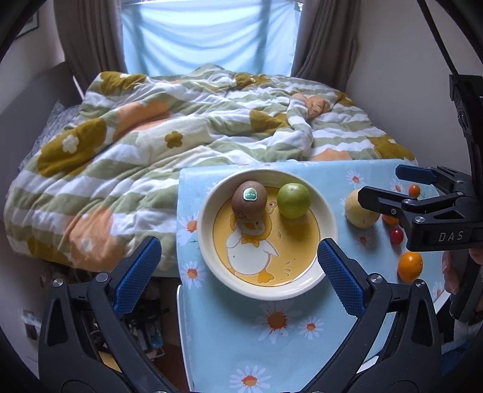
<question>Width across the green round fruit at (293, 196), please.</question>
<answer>Around 0.050 m across.</answer>
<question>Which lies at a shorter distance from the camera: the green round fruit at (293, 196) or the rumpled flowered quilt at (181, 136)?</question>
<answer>The green round fruit.</answer>
